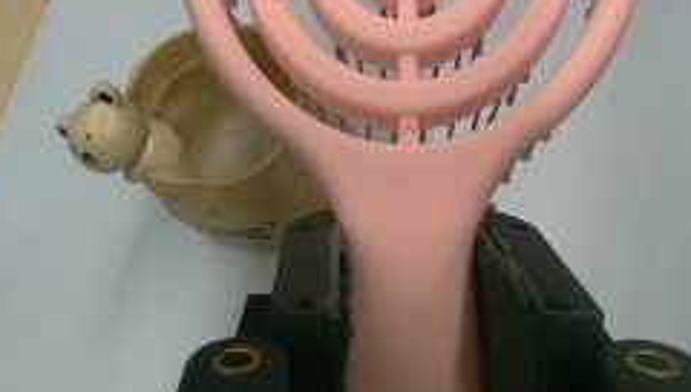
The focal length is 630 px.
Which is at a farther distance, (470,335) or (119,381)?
(119,381)

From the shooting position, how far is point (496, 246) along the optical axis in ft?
0.258

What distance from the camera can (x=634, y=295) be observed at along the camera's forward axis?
23.1 centimetres

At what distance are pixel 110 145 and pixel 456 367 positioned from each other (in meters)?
0.164

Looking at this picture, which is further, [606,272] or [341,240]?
[606,272]

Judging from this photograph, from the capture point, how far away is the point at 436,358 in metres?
0.076

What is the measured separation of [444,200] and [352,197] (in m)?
0.012

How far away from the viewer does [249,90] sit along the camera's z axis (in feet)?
0.282

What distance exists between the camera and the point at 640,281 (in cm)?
23.2

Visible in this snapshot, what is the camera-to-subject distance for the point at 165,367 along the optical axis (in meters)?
0.279

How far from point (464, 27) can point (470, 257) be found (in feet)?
0.105

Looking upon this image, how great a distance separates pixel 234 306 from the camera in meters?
0.280

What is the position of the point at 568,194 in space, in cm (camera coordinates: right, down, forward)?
(9.1, 0.0, 25.3)

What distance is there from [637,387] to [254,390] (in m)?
0.036

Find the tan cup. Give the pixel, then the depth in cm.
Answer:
(211,159), 27.0 cm

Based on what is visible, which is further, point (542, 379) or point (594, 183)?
point (594, 183)

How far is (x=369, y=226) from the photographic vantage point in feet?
0.273

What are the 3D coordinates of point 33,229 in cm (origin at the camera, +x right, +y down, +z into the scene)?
(-16.6, 1.8, 33.3)
